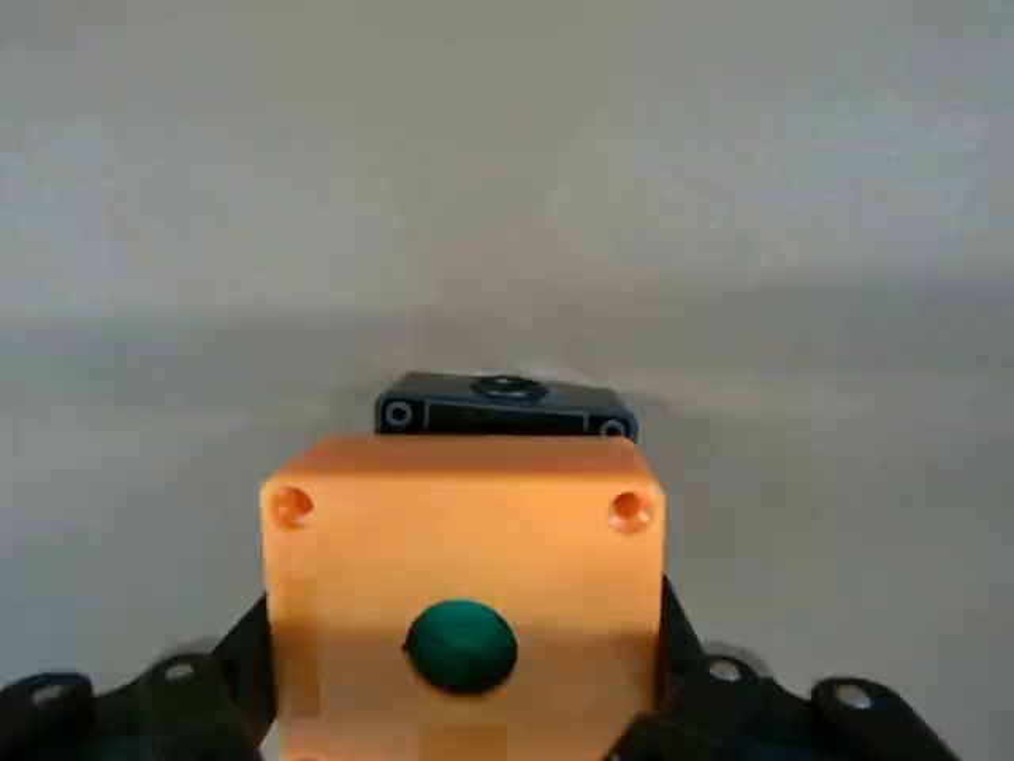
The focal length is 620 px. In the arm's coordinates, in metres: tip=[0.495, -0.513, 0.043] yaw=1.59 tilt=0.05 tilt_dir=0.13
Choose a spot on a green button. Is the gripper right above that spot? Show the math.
Green button: pixel (460, 646)
Going straight down, the gripper lands at: (477, 588)
Gap right in the image ≈ -0.001 m
Gap up in the image ≈ 0.009 m (as if seen from straight overhead; perspective puts the point's pixel below the landing spot)
Image right, in the arm's axes = (cos(yaw), sin(yaw)) = (cos(1.59), sin(1.59)) = (-0.019, 1.000)
Image up, in the arm's axes = (-sin(yaw), cos(yaw)) = (-1.000, -0.019)
Move = gap right × image right + gap up × image up = -0.001 × (-0.019, 1.000) + 0.009 × (-1.000, -0.019) = (-0.009, -0.001) m
New position = tip + move = (0.495, -0.513) + (-0.009, -0.001) = (0.486, -0.514) m
Distance to move = √((-0.009)² + (-0.001)²) = 0.009 m
Lined up (within 0.02 m)? 0.009 < 0.02, so yes
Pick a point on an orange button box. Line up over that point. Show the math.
Orange button box: pixel (463, 546)
Going straight down, the gripper lands at: (477, 588)
Gap right in the image ≈ 0.000 m
Gap up in the image ≈ 0.029 m
Image right, in the arm's axes = (cos(yaw), sin(yaw)) = (cos(1.59), sin(1.59)) = (-0.019, 1.000)
Image up, in the arm's axes = (-sin(yaw), cos(yaw)) = (-1.000, -0.019)
Move = gap right × image right + gap up × image up = 0.000 × (-0.019, 1.000) + 0.029 × (-1.000, -0.019) = (-0.029, -0.001) m
New position = tip + move = (0.495, -0.513) + (-0.029, -0.001) = (0.466, -0.514) m
Distance to move = √((-0.029)² + (-0.001)²) = 0.029 m
Already lined up (within 0.02 m)? 0.029 ≥ 0.02, so no
